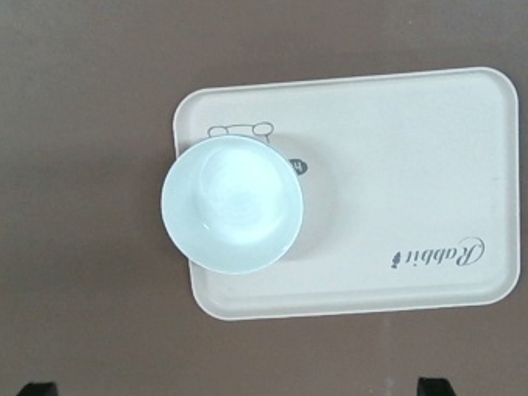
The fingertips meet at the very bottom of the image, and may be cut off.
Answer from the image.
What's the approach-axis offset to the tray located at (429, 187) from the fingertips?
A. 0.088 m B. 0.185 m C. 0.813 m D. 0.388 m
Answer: D
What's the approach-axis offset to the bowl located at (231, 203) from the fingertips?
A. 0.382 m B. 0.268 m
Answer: A
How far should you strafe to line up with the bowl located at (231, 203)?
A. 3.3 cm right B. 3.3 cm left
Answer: B
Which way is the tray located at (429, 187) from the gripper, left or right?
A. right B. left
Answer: A
